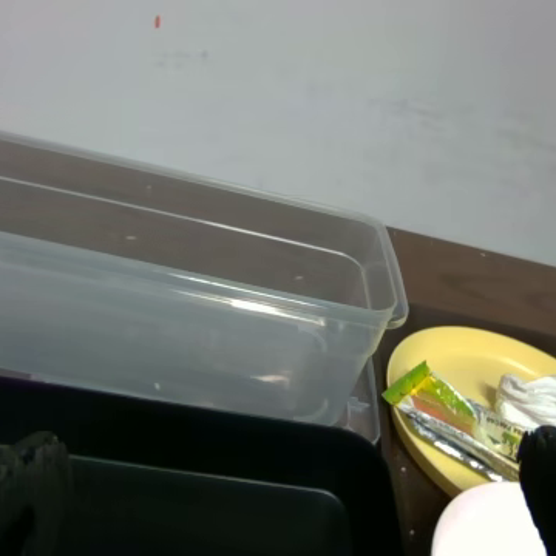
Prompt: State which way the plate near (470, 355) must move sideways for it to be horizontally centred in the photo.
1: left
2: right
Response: 1: left

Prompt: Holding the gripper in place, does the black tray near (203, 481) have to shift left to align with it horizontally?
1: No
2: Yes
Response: 1: No

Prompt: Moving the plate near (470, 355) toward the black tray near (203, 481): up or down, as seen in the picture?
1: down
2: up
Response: 1: down

